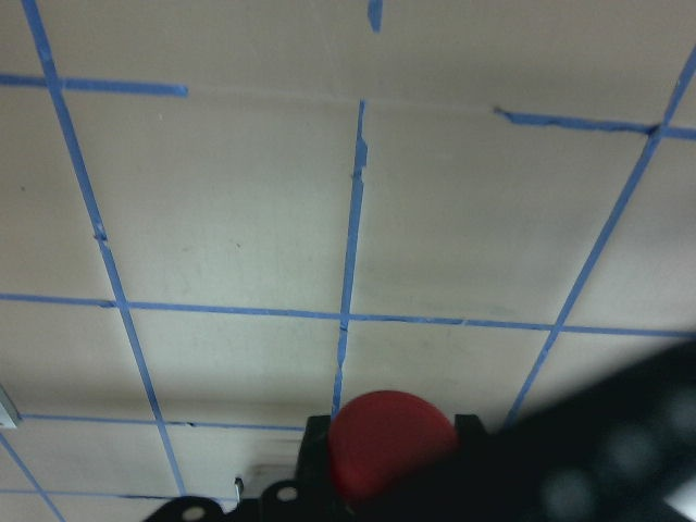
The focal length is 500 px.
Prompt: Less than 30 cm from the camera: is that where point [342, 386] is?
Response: No.

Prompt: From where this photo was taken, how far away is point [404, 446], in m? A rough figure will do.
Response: I'd estimate 0.12 m.

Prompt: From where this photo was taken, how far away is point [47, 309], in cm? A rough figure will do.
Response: Looks like 55 cm.

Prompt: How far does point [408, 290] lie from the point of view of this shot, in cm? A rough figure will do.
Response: Roughly 53 cm from the viewpoint.

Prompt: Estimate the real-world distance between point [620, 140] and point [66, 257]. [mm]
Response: Roughly 517 mm in a straight line.

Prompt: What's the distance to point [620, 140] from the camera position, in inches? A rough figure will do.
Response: Around 16 in.

